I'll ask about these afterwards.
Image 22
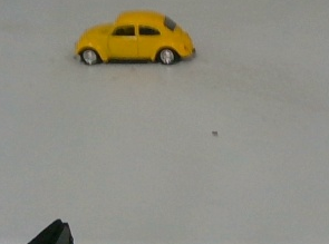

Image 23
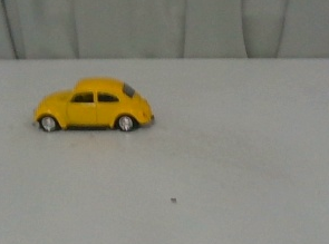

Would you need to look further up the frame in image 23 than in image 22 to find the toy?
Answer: No.
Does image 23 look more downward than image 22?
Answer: No.
